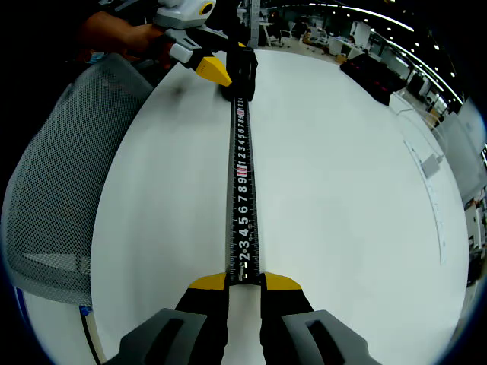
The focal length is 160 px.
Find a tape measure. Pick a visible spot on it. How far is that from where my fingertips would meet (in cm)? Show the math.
Where the fingertips would meet: at (250, 267), depth ≈ 12.5 cm
Tape measure: at (242, 207), depth ≈ 13.4 cm
Forward = object depth − fingertip depth = 13.4 − 12.5 = 0.9 cm
Right of the fingertips ≈ -0.7 cm
Down from the fingertips ≈ -5.0 cm
Distance = √(forward² + right² + down²) = √(0.9² + (-0.7)² + (-5.0)²) = 5.1 cm
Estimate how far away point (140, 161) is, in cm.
17.4
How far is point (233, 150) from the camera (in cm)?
16.0
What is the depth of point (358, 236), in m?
0.139
